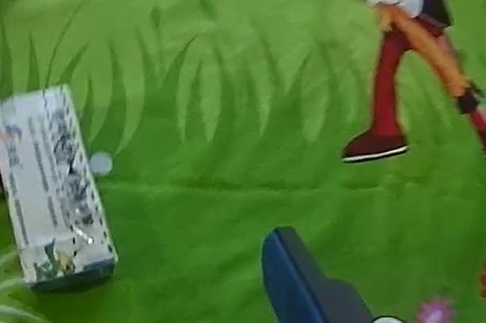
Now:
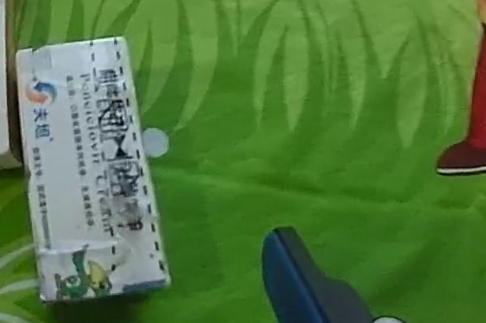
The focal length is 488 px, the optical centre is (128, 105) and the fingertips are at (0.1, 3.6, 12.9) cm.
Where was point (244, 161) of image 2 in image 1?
[173, 170]
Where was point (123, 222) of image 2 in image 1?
[78, 219]
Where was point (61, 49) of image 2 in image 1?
[22, 99]
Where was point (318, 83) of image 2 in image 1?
[230, 102]
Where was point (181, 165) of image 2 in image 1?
[125, 179]
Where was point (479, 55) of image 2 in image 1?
[379, 58]
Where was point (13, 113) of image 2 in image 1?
out of view
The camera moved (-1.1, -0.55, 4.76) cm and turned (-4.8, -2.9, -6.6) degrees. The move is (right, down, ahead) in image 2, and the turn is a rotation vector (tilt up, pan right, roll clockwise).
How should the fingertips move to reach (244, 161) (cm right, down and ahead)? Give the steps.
Match in image 1: (173, 170)
Lens distortion: small
Corrected for the turn = (173, 170) rotated by (4.8, 2.9, 6.6) degrees = (192, 135)
Parallax in x = 192 - 244 = -52 px
Pixels from centre = 192 - 128 = 64 px
Depth = (focal length * move right - pixels from centre * move ahead) / parallax = (488 * (-1.1) - 64 * 4.76) / (-52) = (-536.8 - 304.64) / (-52) = -841.44 / (-52) = 16.2 cm
Right of the camera = (x - centre x) * depth / focal length = (244 - 128) * 16.2 / 488 = 3.9 cm
Down from the camera = (y - centre y) * depth / focal length = (161 - 105) * 16.2 / 488 = 1.9 cm
Offset = (right, down, depth) - fingertips = (3.9, 1.9, 16.2) - (0.1, 3.6, 12.9) = (3.8, -1.7, 3.3) cm
Between the fingers? no
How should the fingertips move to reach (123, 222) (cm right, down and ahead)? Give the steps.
Match in image 1: (78, 219)
Lens distortion: small
Corrected for the turn = (78, 219) rotated by (4.8, 2.9, 6.6) degrees = (93, 171)
Parallax in y = 171 - 222 = -51 px
Pixels from centre = 171 - 105 = 66 px
Depth = (focal length * move down - pixels from centre * move ahead) / parallax = (488 * (-0.55) - 66 * 4.76) / (-51) = (-268.4 - 314.16) / (-51) = -582.56 / (-51) = 11.4 cm
Right of the camera = (x - centre x) * depth / focal length = (123 - 128) * 11.4 / 488 = -0.1 cm
Down from the camera = (y - centre y) * depth / focal length = (222 - 105) * 11.4 / 488 = 2.7 cm
Offset = (right, down, depth) - fingertips = (-0.1, 2.7, 11.4) - (0.1, 3.6, 12.9) = (-0.2, -0.9, -1.5) cm
Between the fingers? maybe
